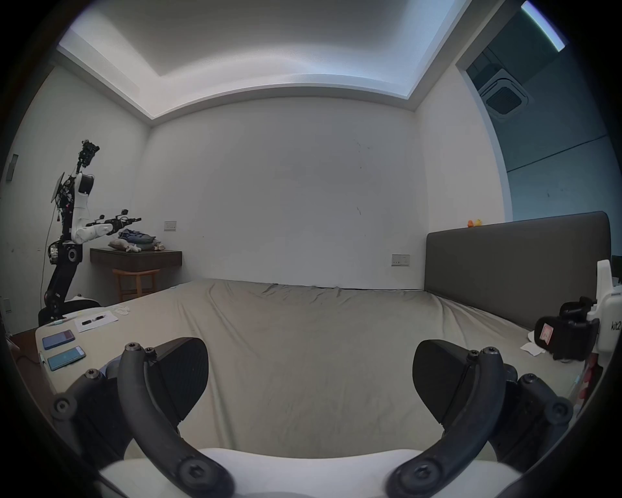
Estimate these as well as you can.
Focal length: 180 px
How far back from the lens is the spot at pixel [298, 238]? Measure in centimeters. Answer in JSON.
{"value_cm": 148.3}
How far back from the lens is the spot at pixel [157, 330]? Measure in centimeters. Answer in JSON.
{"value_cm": 48.6}
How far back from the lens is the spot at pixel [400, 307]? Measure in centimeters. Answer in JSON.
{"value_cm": 97.5}
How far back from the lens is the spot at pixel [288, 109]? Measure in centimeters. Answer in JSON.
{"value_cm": 146.4}
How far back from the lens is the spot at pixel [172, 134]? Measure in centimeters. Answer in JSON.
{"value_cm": 147.8}
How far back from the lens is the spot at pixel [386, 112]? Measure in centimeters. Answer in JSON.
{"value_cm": 145.3}
